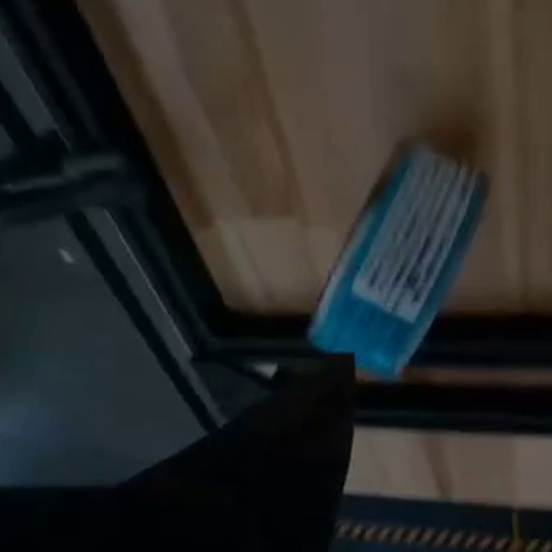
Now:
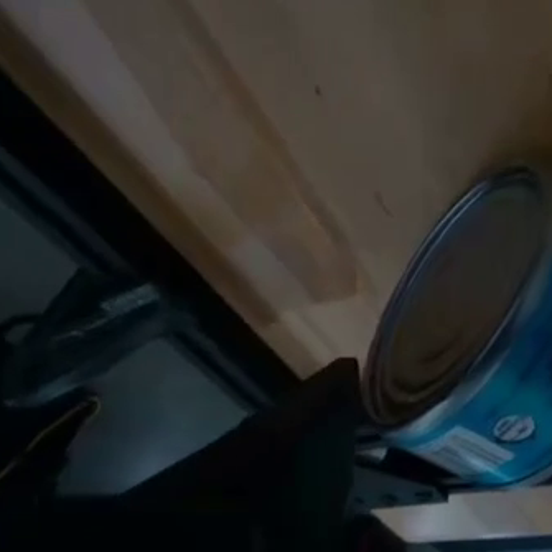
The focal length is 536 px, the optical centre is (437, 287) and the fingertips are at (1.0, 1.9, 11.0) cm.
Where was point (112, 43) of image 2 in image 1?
out of view
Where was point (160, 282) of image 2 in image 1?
[124, 152]
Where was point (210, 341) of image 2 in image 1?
[152, 229]
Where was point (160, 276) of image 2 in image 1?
[123, 152]
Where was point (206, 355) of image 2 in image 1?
[146, 242]
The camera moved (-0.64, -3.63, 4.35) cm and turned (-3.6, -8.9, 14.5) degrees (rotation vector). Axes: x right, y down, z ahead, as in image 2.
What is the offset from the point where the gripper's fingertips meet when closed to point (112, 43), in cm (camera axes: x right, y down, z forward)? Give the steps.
In image 1: out of view, so can't triangulate
Depth by eye: about 14.4 cm
Right of the camera = (x - centre x) * depth / focal length = (112 - 437) * 14.4 / 536 = -8.7 cm
Down from the camera = (y - centre y) * depth / focal length = (43 - 287) * 14.4 / 536 = -6.6 cm
Offset = (right, down, depth) - fingertips = (-8.7, -6.6, 14.4) - (1.0, 1.9, 11.0) = (-9.7, -8.5, 3.4) cm
Would the fingertips close on that exact spot? no
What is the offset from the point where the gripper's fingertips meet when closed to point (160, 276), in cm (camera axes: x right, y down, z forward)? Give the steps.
In image 1: (123, 152)
Lens distortion: small
Corrected for the turn = (123, 152) rotated by (3.6, 8.9, -14.5) degrees = (197, 196)
Shift in y = 196 - 276 = -80 px
Pixels from centre = 196 - 287 = -91 px
Depth = (focal length * move down - pixels from centre * move ahead) / shift = (536 * (-3.63) - (-91) * 4.35) / (-80) = (-1945.68 - (-395.85)) / (-80) = -1549.83 / (-80) = 19.4 cm
Right of the camera = (x - centre x) * depth / focal length = (160 - 437) * 19.4 / 536 = -10.0 cm
Down from the camera = (y - centre y) * depth / focal length = (276 - 287) * 19.4 / 536 = -0.4 cm
Offset = (right, down, depth) - fingertips = (-10.0, -0.4, 19.4) - (1.0, 1.9, 11.0) = (-11.0, -2.3, 8.4) cm
Would the fingertips close on that exact spot? no
